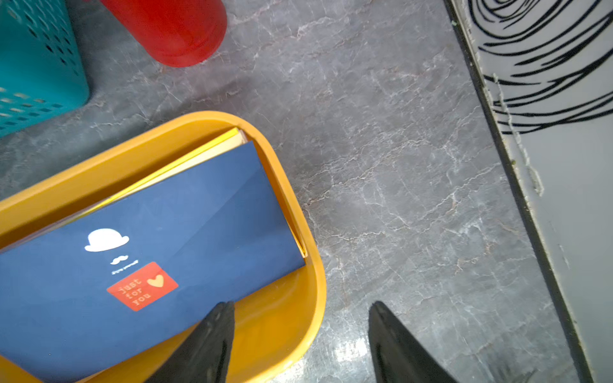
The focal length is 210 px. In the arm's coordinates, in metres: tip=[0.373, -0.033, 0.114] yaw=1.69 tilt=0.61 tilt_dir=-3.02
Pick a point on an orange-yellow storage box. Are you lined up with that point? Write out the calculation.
Orange-yellow storage box: pixel (315, 259)
Spot straight below the gripper: (301, 269)
Offset right in the picture ≈ 0.009 m
Offset up in the picture ≈ 0.016 m
Picture right, in the arm's axes = (cos(yaw), sin(yaw)) = (cos(1.69), sin(1.69)) = (-0.119, 0.993)
Picture up, in the arm's axes = (-sin(yaw), cos(yaw)) = (-0.993, -0.119)
Move = offset right × picture right + offset up × picture up = 0.009 × (-0.119, 0.993) + 0.016 × (-0.993, -0.119) = (-0.017, 0.007) m
New position = tip + move = (0.373, -0.033) + (-0.017, 0.007) = (0.356, -0.026) m
Distance to move = √((-0.017)² + 0.007²) = 0.018 m
Lined up (within 0.02 m)? 0.018 < 0.02, so yes
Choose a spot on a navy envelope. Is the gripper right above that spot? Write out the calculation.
Navy envelope: pixel (185, 219)
Spot straight below the gripper: (301, 269)
Offset right in the picture ≈ -0.078 m
Offset up in the picture ≈ 0.039 m
Picture right, in the arm's axes = (cos(yaw), sin(yaw)) = (cos(1.69), sin(1.69)) = (-0.119, 0.993)
Picture up, in the arm's axes = (-sin(yaw), cos(yaw)) = (-0.993, -0.119)
Move = offset right × picture right + offset up × picture up = -0.078 × (-0.119, 0.993) + 0.039 × (-0.993, -0.119) = (-0.029, -0.082) m
New position = tip + move = (0.373, -0.033) + (-0.029, -0.082) = (0.344, -0.115) m
Distance to move = √((-0.029)² + (-0.082)²) = 0.087 m
Lined up (within 0.02 m)? 0.087 ≥ 0.02, so no
